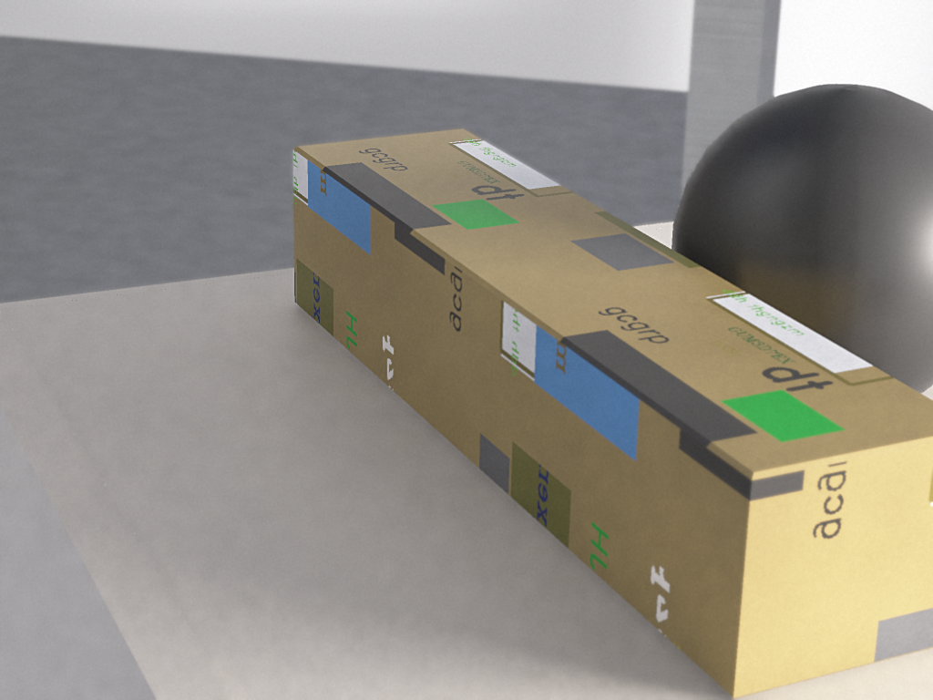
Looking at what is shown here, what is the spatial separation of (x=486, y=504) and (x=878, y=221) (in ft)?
0.295

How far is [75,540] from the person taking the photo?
341mm

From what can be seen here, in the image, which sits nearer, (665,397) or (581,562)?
(665,397)

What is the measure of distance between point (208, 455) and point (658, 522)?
0.104 m

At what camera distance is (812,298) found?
1.196 ft

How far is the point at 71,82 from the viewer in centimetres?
506.6

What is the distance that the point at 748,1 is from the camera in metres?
3.613

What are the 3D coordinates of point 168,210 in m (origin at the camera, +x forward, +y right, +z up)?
(4.084, -0.626, 0.294)

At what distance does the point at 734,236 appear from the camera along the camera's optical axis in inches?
14.62

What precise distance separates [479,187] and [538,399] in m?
0.082

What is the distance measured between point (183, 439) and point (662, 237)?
0.556 ft

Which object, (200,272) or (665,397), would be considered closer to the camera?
(665,397)

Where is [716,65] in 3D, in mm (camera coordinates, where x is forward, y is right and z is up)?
(3671, 472, 537)

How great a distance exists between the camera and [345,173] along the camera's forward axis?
0.420 metres

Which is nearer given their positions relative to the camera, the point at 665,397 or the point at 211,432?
the point at 665,397

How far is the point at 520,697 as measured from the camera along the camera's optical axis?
297mm

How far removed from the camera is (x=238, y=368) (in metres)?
0.417
